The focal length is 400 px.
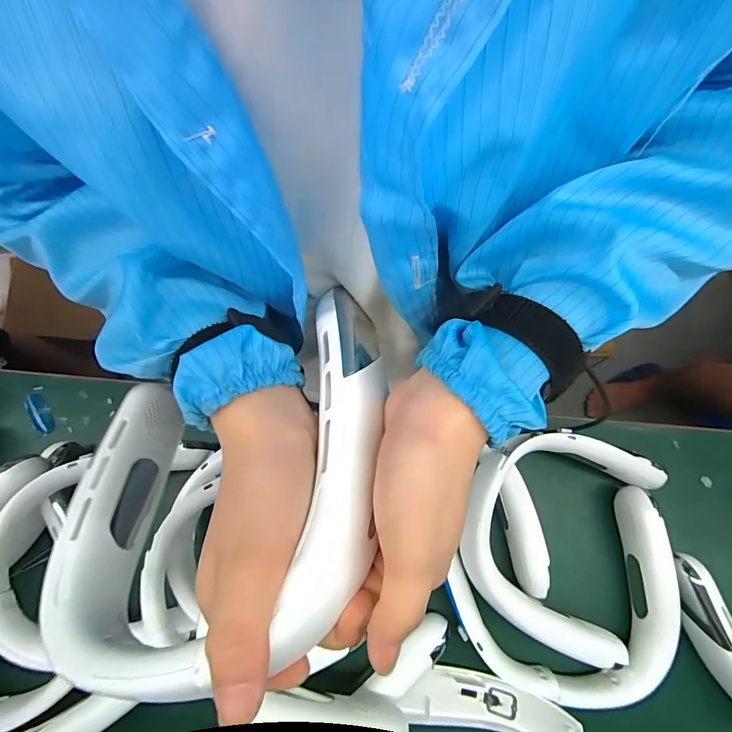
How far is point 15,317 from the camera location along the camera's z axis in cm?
111.3

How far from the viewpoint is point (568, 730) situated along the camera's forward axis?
1.193ft

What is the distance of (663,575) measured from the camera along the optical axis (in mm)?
400

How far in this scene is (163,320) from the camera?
0.689 feet

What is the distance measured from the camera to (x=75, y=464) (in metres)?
0.41

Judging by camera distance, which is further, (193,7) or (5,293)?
(5,293)

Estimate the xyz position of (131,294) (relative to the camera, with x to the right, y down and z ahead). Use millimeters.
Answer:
(-118, -36, 201)

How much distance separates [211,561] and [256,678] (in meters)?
0.05

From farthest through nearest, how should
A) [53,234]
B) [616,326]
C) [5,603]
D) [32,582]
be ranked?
1. [32,582]
2. [5,603]
3. [53,234]
4. [616,326]

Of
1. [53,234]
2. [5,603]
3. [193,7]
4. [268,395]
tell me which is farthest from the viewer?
[5,603]

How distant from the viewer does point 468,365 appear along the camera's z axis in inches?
6.45

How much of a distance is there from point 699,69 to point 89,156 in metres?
0.22

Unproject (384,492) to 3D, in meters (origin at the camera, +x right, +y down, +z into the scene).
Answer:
(0.007, 0.050, 0.159)

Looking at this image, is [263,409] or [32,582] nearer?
[263,409]

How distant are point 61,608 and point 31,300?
4.242 feet

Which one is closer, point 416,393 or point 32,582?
point 416,393

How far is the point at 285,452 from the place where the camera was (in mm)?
179

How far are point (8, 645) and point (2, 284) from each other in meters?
1.25

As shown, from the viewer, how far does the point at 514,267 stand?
20.3cm

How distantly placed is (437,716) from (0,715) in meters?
0.41

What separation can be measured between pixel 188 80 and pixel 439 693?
51.9cm

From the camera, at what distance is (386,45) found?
92 millimetres

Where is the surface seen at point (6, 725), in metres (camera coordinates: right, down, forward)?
(-0.331, 0.332, 0.370)
